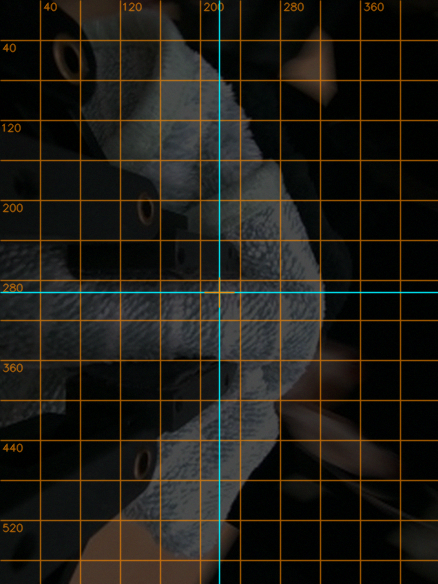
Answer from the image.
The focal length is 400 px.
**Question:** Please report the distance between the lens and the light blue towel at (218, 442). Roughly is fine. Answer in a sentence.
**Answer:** The scene depth at the light blue towel at (218, 442) is 4 in.

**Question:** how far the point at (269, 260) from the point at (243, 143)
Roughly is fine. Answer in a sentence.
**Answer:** The distance separating the point at (269, 260) and the point at (243, 143) is roughly 1 in.

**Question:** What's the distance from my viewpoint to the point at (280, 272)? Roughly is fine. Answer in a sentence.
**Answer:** Relative to the camera, the point at (280, 272) sits at a depth of 4 in.

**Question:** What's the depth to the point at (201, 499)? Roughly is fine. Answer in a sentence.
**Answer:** In this image, the depth of the point at (201, 499) is roughly 4 in.

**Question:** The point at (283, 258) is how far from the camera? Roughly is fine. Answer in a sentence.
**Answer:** The point at (283, 258) has a depth from the camera of 4 in.

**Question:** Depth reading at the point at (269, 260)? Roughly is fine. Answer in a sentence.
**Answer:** From the viewpoint of this photo, the point at (269, 260) is 4 in away.

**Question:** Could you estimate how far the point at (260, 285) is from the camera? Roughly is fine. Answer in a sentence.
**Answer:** The distance between the camera and the point at (260, 285) comes out to 4 in.

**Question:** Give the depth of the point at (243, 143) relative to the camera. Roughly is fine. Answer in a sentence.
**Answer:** From the viewpoint of this photo, the point at (243, 143) is 4 in away.

